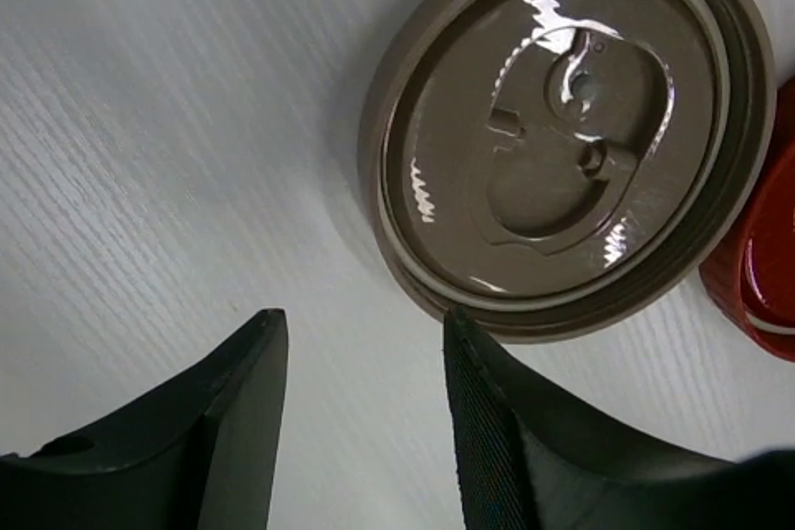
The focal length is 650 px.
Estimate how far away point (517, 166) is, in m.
0.18
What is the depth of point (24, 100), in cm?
15.5
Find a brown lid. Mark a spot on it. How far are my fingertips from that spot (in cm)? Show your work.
Where the fingertips would meet: at (360, 323), depth ≈ 14.9 cm
Brown lid: at (563, 98), depth ≈ 17.8 cm
Forward = object depth - fingertip depth = 17.8 - 14.9 = 2.9 cm
Right of the fingertips ≈ 5.6 cm
Down from the fingertips ≈ -5.8 cm
Distance = √(forward² + right² + down²) = √(2.9² + 5.6² + (-5.8)²) = 8.6 cm
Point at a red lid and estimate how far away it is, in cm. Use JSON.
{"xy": [790, 275], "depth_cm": 22.2}
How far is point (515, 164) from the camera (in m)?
0.18
